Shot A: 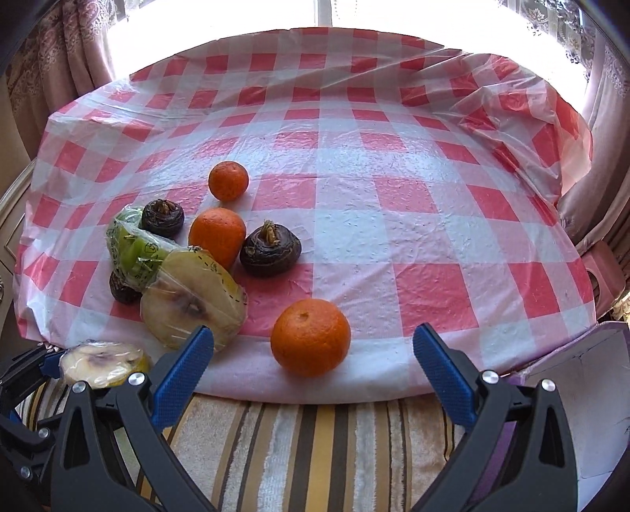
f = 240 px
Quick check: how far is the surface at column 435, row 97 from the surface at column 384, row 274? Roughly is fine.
Roughly 0.43 m
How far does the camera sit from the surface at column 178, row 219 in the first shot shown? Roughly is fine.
Roughly 0.19 m
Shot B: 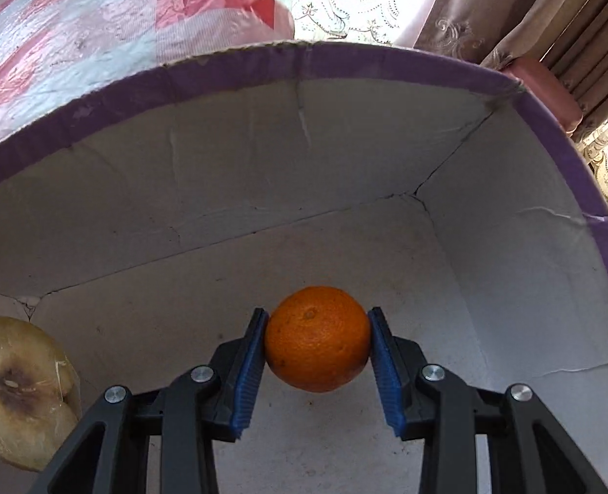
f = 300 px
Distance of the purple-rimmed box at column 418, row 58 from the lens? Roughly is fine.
Roughly 0.09 m
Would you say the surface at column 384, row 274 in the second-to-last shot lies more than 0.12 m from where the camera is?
Yes
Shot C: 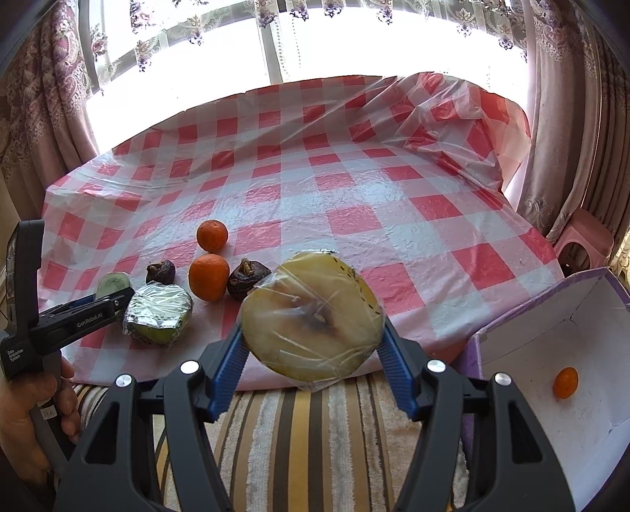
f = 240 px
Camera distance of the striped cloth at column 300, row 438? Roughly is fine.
Roughly 0.12 m
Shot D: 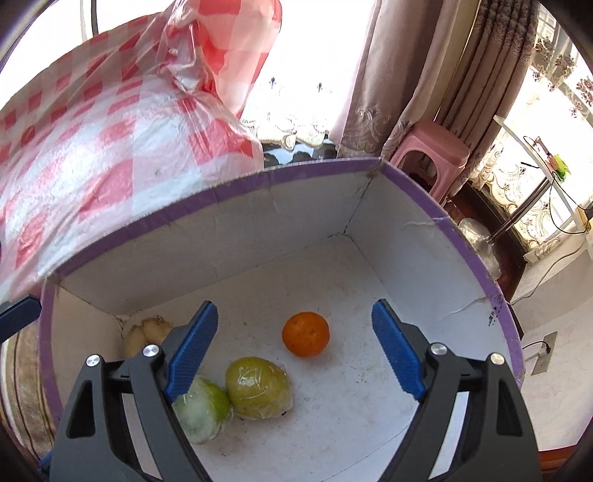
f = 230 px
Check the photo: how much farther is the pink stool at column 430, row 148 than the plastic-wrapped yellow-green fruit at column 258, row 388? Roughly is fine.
Roughly 0.59 m
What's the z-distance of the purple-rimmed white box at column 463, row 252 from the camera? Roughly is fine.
Roughly 0.15 m
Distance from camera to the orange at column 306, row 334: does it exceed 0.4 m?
No
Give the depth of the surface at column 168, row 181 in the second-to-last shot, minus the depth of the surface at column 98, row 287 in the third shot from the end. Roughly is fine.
0.34 m
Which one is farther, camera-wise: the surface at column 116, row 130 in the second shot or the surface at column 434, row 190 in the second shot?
The surface at column 434, row 190 in the second shot
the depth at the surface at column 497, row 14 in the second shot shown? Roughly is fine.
Roughly 0.49 m
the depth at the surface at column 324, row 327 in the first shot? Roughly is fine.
Roughly 0.11 m
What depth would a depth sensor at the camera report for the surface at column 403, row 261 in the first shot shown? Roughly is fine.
Roughly 0.17 m
